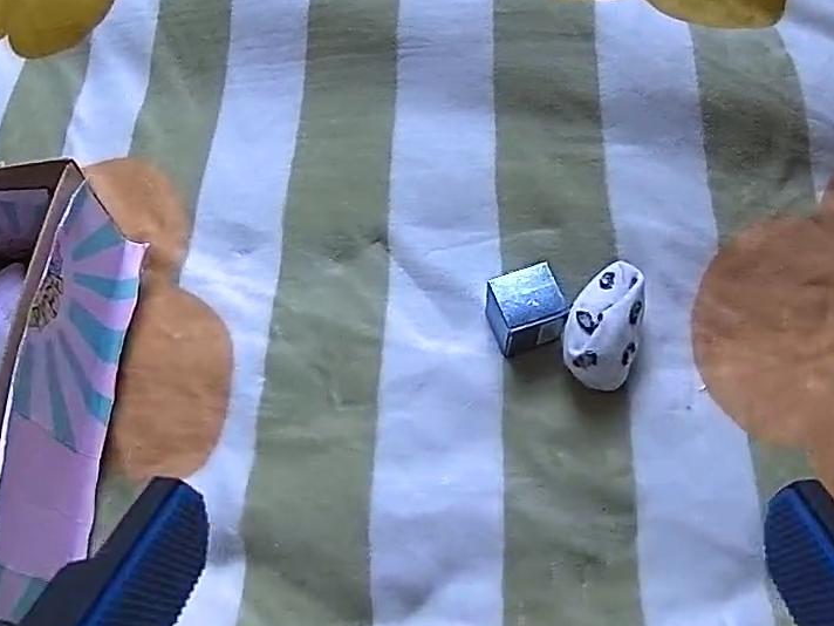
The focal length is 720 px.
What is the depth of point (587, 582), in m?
0.35
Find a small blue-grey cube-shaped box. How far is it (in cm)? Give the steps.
Position in the image: (526, 308)
Endpoints: (513, 271), (540, 346)
Size in the image = √((540 − 513)² + (346 − 271)²) = 80 px
Actual size ≈ 4.5 cm
Depth = focal length × actual size / size in the image = 720 × 4.5 / 80 = 40.5 cm
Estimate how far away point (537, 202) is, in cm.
45.1
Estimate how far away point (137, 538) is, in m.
0.09
